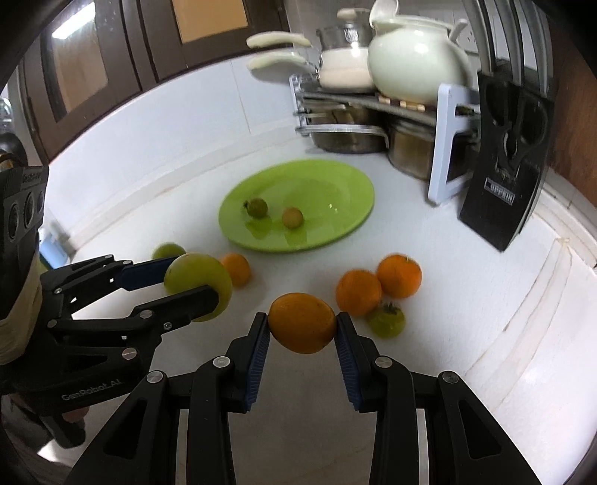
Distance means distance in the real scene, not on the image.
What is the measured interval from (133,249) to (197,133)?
298mm

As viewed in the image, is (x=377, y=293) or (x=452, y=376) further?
(x=377, y=293)

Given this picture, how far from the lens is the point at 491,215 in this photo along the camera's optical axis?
7.94 inches

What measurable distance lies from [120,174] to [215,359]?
565 mm

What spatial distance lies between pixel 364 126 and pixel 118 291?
1.624 ft

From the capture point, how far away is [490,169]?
18.2 cm

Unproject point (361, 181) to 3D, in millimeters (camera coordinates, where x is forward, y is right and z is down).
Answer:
(313, 86, -108)

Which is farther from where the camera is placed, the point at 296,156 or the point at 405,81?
the point at 296,156

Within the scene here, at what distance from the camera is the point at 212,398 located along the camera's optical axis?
2.23 inches

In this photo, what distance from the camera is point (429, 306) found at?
188mm

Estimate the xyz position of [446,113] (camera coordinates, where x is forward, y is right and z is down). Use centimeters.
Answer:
(17.3, 15.3, -15.2)

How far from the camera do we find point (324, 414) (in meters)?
0.144

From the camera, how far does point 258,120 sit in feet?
1.581

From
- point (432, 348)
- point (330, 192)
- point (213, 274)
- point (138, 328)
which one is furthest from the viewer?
point (330, 192)

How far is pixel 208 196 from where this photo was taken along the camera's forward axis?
0.401 metres

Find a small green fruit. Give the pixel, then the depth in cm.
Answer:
[385, 319], 16.5 cm

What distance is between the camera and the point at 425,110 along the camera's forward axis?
217mm

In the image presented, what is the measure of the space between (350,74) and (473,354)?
438 mm
